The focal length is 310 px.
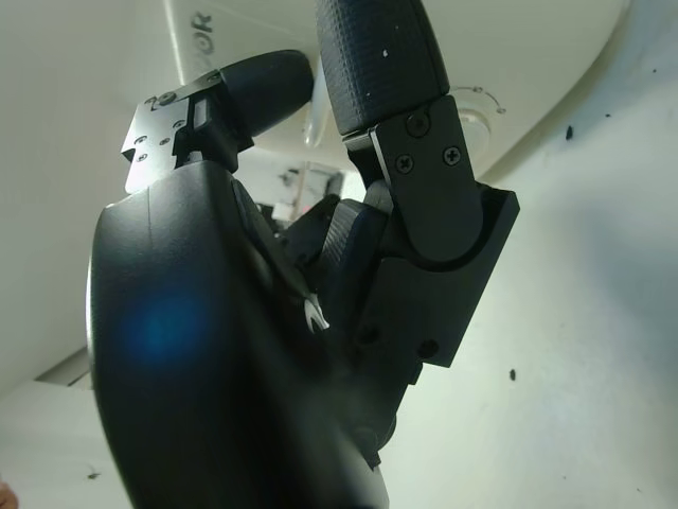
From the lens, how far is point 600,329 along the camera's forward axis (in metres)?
0.114

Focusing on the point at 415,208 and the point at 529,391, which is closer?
the point at 415,208

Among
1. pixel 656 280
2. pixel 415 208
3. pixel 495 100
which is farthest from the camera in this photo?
pixel 495 100

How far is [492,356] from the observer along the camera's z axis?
16.2 centimetres

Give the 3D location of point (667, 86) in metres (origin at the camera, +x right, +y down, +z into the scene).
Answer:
(0.117, -0.056, 0.104)

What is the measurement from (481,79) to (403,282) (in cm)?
10.6

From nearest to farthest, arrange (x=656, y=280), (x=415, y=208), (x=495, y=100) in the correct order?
(x=415, y=208)
(x=656, y=280)
(x=495, y=100)

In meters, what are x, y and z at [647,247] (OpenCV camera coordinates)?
(0.106, 0.001, 0.103)

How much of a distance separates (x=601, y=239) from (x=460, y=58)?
0.089m

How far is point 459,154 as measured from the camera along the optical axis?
7.0 centimetres

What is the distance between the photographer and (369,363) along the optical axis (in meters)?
0.079

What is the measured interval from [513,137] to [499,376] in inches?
4.60

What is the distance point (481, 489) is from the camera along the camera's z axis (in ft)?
0.501

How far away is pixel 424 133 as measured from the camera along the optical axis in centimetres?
6.8

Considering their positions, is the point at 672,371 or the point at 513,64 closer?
the point at 672,371

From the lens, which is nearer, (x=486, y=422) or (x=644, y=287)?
(x=644, y=287)

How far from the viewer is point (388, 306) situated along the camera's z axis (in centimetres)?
7.7

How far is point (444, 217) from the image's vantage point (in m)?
0.072

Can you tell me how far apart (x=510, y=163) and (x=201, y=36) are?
0.165 metres

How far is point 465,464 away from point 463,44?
0.660 feet

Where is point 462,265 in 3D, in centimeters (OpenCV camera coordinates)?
(3.2, 0.5, 7.6)

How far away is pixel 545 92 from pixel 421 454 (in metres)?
0.221

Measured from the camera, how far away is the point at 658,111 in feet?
0.349
